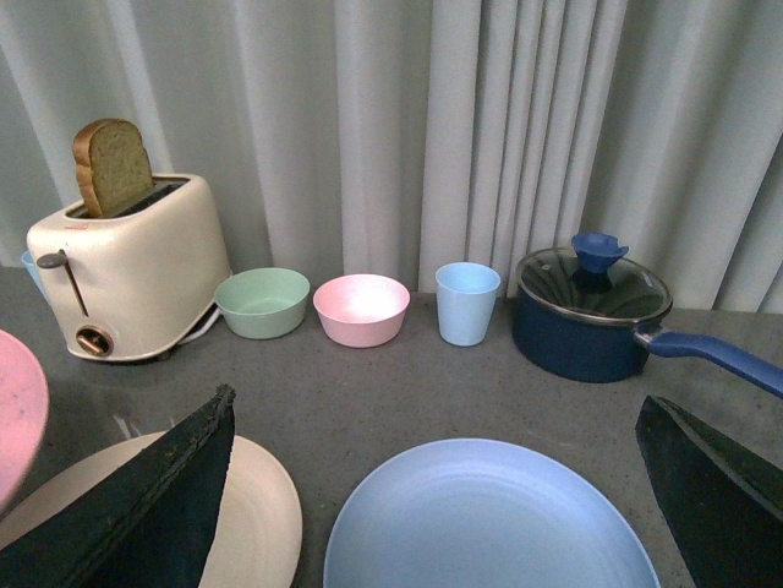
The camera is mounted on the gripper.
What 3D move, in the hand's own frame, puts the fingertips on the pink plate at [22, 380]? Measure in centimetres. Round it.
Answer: Left: 28cm, down: 16cm, forward: 20cm
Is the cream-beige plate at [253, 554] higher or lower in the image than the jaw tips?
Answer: Lower
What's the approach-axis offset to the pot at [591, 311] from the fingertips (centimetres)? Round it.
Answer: About 34cm
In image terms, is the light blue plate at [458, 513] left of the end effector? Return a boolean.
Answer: False
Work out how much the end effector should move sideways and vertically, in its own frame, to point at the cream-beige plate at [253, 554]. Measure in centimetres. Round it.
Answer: Left: 11cm, down: 26cm
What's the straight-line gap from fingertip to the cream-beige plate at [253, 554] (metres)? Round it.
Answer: About 0.31m
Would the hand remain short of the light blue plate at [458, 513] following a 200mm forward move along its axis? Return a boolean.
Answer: False
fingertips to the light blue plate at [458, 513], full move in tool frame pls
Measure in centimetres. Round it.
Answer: Right: 4cm, down: 27cm, forward: 17cm
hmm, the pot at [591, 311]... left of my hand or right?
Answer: Right
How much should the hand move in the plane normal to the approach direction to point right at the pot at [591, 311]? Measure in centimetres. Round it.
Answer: Right: 19cm, down: 19cm
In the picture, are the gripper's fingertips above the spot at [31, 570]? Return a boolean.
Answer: True
